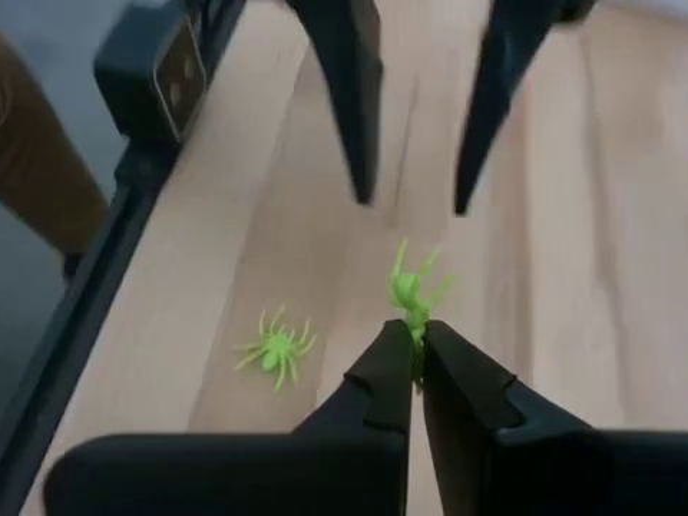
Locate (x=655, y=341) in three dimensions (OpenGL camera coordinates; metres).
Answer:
(0.159, -0.043, -0.230)

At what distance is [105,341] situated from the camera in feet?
0.689

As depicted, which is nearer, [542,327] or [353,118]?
[353,118]

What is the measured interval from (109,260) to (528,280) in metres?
0.206

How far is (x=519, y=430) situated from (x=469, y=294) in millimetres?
182

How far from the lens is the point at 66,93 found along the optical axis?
1305mm

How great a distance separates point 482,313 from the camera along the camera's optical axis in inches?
9.04

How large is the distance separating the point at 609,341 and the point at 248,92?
0.239 meters

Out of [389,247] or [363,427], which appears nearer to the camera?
[363,427]

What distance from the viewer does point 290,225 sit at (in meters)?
0.244

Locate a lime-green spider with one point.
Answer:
[412,291]

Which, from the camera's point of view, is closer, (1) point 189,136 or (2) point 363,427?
(2) point 363,427

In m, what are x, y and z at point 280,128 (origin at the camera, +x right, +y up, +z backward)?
(-0.036, 0.074, -0.267)

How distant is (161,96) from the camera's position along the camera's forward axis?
20.6 cm

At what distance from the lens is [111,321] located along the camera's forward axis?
0.703 feet

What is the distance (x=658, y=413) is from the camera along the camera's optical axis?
213 millimetres

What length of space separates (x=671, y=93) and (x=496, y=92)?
25.3cm

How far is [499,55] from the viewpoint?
0.458 ft
